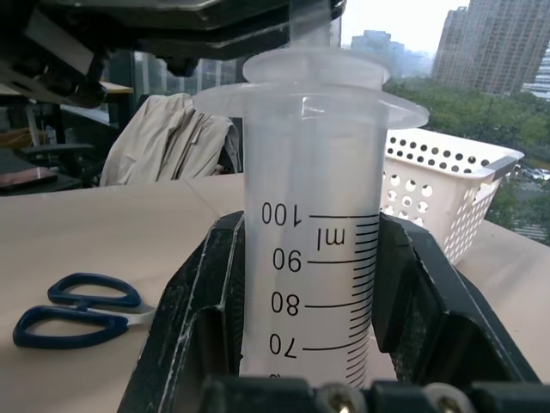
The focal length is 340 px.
Estimate the camera's range to the point at <161, 19>. Use centimeters. Just the number.
8
Tell me: the point at <206, 194> or the point at <228, 286>, which is nearer the camera?
point at <228, 286>
From the point at <161, 19>, how far is the point at <206, 194>, in centimeters? Just the number.
44
At what distance from the camera does the point at <222, 252> appear, in centimeters? Just the number.
7
Camera distance of the point at <167, 144>, in centimeters? Just the number.
96
Between the point at <499, 236> and the point at <369, 157>, which is further from where the shot was taken?
point at <499, 236>
